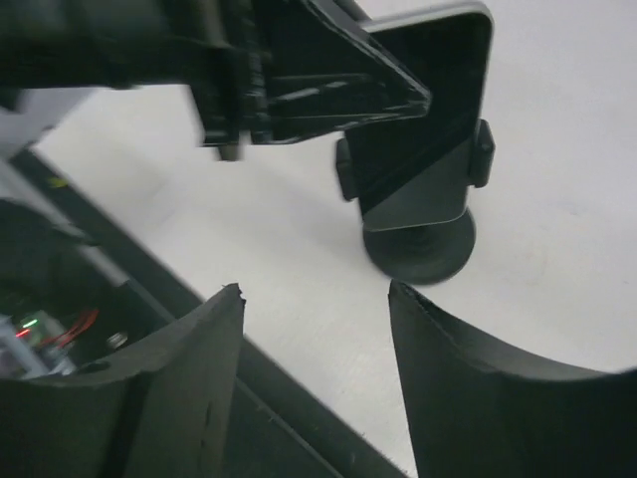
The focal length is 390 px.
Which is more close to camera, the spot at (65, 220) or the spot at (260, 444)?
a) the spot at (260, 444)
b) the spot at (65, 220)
a) the spot at (260, 444)

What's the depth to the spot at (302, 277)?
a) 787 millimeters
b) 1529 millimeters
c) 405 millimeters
c) 405 millimeters

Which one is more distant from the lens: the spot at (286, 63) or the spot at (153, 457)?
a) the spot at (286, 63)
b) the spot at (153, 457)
a) the spot at (286, 63)

